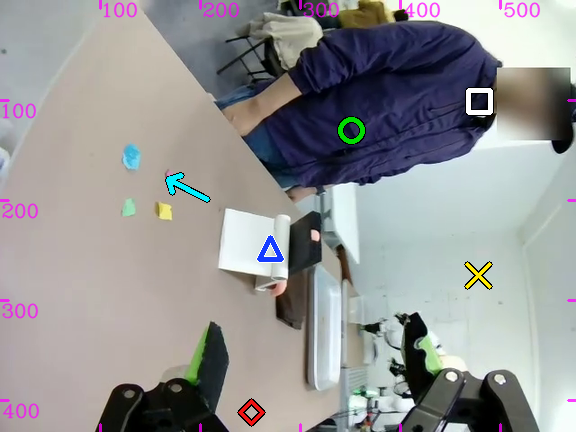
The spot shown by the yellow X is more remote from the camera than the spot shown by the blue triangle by 2604 mm.
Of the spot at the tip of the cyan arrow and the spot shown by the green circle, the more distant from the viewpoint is the spot shown by the green circle.
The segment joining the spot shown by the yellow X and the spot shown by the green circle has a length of 3160 mm.
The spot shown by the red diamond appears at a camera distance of 500 mm.
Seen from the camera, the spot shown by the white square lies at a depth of 703 mm.
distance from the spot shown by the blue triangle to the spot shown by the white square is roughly 652 mm
